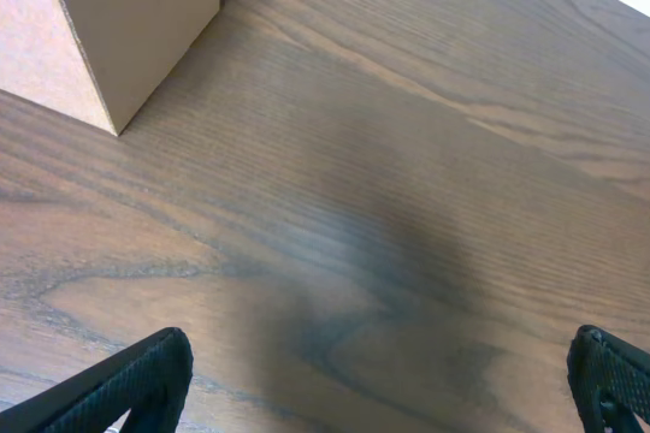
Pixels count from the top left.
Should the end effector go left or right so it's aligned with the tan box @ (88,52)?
left
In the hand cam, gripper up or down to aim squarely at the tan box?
up
